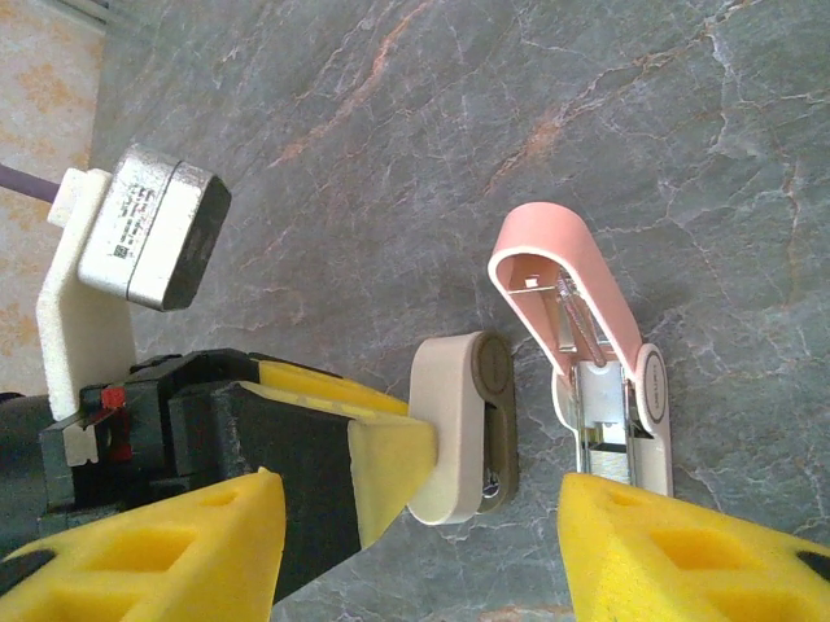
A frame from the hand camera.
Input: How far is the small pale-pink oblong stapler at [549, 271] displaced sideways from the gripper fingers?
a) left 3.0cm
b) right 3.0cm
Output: b
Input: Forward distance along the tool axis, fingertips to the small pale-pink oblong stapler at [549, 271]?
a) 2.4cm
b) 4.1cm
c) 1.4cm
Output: b
